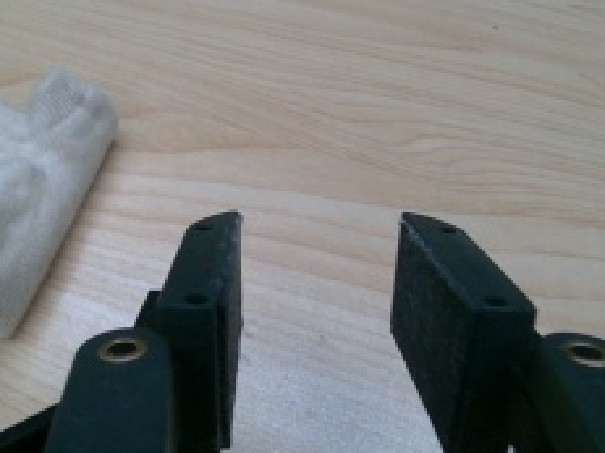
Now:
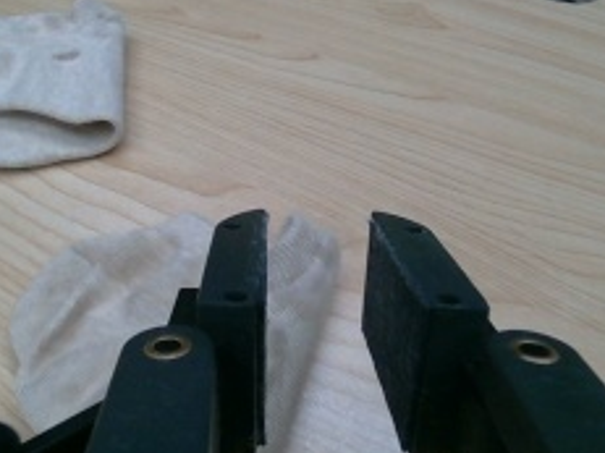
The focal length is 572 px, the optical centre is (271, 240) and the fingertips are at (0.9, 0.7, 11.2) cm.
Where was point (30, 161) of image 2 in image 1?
out of view
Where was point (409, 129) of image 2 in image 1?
[207, 19]
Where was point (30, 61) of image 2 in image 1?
out of view
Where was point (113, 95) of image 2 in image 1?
out of view
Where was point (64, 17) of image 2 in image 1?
out of view
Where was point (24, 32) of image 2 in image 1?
out of view
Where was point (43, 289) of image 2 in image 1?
out of view
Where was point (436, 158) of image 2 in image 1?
[230, 40]
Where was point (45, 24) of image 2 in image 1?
out of view
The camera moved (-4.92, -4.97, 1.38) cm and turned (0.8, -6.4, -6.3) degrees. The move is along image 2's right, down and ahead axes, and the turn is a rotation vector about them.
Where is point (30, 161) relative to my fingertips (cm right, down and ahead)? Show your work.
Match in image 1: out of view, so can't triangulate
Estimated depth ≈ 21.9 cm
Right of the camera = (x − centre x) × depth / focal length = (30 − 271) × 21.9 / 572 = -9.2 cm
Down from the camera = (y − centre y) × depth / focal length = (161 − 240) × 21.9 / 572 = -3.0 cm
From the fingertips = (right, down, depth) − fingertips = (-9.2, -3.0, 21.9) − (0.9, 0.7, 11.2) = (-10.1, -3.7, 10.7) cm
Would the fingertips close on that exact spot? no
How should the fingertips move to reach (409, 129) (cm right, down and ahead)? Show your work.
Match in image 1: (207, 19)
Lens distortion: small
Without the rotation = (207, 19) rotated by (-0.8, 6.4, 6.3) degrees = (295, 27)
Disparity in x = 295 − 409 = -114 px
Pixels from centre = 295 − 271 = 24 px
Depth = (focal length × move right − pixels from centre × move ahead) / disparity = (572 × (-4.92) − 24 × 1.38) / (-114) = (-2814.24 − 33.12) / (-114) = -2847.36 / (-114) = 25.0 cm
Right of the camera = (x − centre x) × depth / focal length = (409 − 271) × 25.0 / 572 = 6.0 cm
Down from the camera = (y − centre y) × depth / focal length = (129 − 240) × 25.0 / 572 = -4.9 cm
From the fingertips = (right, down, depth) − fingertips = (6.0, -4.9, 25.0) − (0.9, 0.7, 11.2) = (5.1, -5.6, 13.8) cm
Would the fingertips close on that exact spot? no
